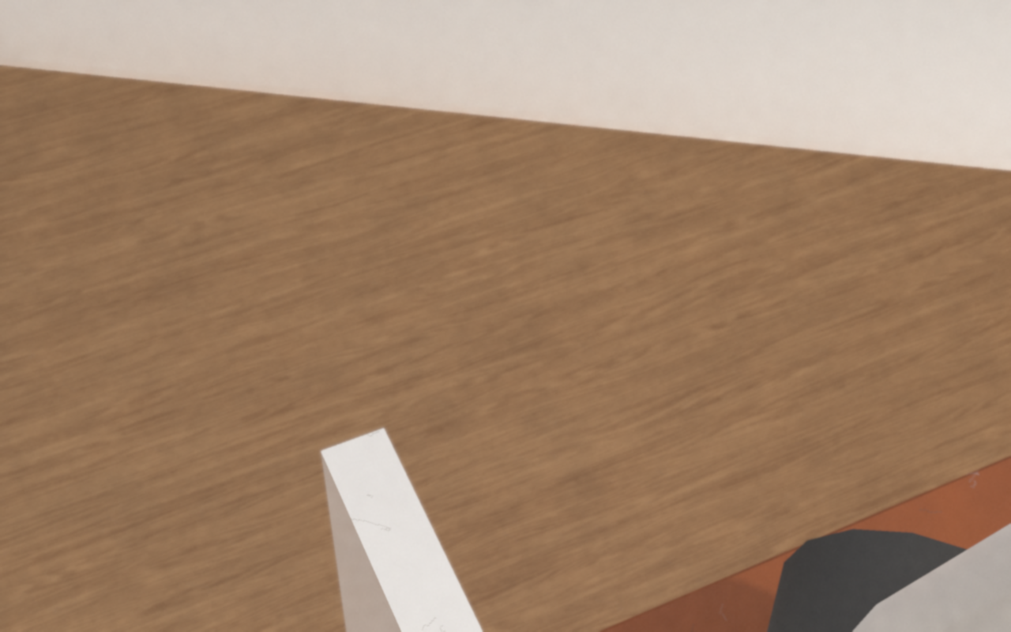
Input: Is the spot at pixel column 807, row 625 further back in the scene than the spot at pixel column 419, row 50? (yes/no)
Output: Yes
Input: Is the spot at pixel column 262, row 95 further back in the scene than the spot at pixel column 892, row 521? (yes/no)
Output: Yes
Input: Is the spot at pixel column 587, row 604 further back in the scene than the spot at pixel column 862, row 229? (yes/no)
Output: No
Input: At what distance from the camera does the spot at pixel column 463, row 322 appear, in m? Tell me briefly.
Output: I'd estimate 1.59 metres.
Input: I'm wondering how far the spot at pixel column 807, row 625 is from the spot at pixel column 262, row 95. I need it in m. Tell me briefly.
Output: Best guess: 1.49 metres.
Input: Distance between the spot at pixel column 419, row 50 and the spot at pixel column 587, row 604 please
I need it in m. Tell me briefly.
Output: Close to 1.17 metres.
